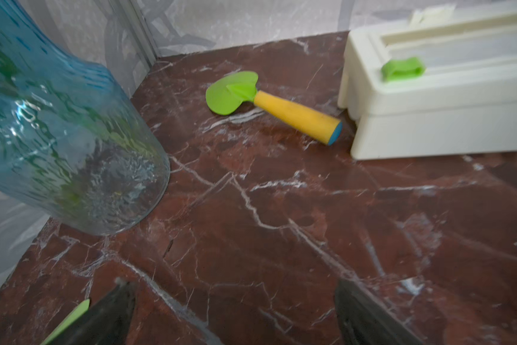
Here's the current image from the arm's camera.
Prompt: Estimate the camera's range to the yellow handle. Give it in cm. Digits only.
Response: 20

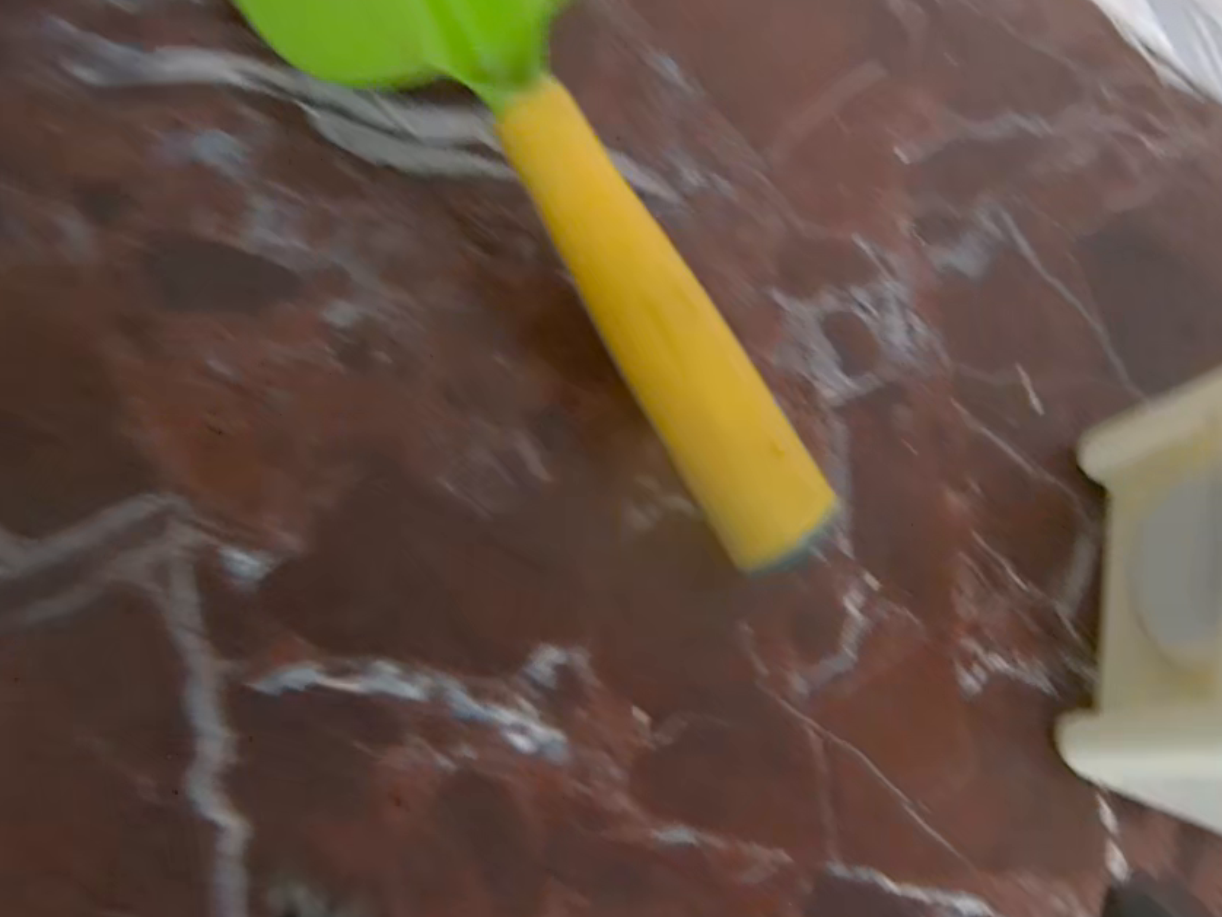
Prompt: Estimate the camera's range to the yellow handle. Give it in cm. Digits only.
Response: 19

